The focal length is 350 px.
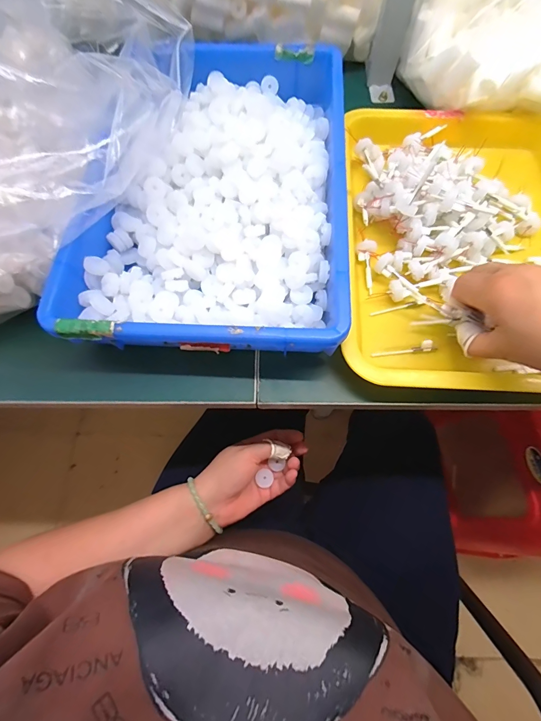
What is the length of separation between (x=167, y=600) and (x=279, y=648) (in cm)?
7.8

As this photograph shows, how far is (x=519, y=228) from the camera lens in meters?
0.351

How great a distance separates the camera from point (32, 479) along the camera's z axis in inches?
38.36

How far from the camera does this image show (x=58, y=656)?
0.646ft

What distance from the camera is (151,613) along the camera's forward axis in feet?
0.736

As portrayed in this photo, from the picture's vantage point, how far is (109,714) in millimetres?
189

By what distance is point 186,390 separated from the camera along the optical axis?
1.045 ft

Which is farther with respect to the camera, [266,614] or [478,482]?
[478,482]

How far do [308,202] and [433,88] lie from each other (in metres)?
0.219

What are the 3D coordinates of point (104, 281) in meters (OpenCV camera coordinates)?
(-0.150, -0.072, 0.311)

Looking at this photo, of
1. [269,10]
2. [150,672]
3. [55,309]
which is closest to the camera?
[150,672]

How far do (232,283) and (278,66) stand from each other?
289mm

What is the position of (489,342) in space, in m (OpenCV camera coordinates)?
(0.170, -0.015, 0.269)

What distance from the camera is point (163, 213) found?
0.337m

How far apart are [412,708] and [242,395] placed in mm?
227

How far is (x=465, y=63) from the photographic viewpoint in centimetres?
34.7

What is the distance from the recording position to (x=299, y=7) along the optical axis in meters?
0.391

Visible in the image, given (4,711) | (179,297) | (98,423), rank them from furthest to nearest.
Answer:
(98,423), (179,297), (4,711)

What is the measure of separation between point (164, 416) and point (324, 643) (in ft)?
2.797

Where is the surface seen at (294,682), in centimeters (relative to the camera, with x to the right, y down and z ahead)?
(1.5, 19.3, 21.5)

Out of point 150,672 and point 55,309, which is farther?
point 55,309

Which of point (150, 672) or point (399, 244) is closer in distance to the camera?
point (150, 672)

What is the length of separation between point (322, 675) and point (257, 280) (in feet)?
0.934
